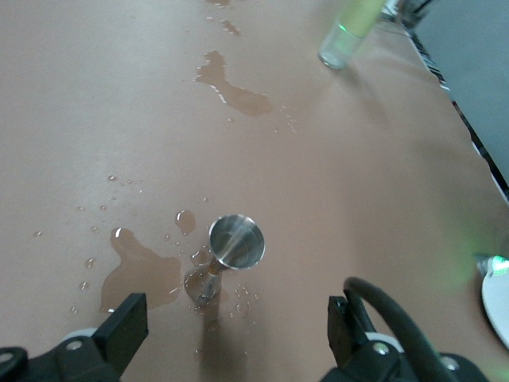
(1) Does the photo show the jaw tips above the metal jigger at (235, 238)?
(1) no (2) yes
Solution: (1) no
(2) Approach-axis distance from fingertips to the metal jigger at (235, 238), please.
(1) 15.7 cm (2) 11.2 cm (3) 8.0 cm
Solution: (2) 11.2 cm
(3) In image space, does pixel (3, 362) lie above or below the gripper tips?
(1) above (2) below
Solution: (2) below
